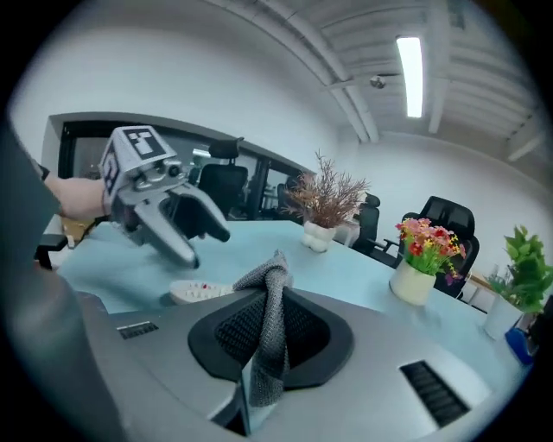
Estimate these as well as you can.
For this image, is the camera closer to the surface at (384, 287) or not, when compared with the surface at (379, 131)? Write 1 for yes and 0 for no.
1
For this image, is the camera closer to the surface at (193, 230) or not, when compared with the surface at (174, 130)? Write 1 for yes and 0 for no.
1
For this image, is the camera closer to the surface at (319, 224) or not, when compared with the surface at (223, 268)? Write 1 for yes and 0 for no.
0
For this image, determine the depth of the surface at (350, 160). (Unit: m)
2.586 meters.
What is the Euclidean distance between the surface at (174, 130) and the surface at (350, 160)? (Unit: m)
3.290 meters.
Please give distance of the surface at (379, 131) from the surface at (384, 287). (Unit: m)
3.548 meters.
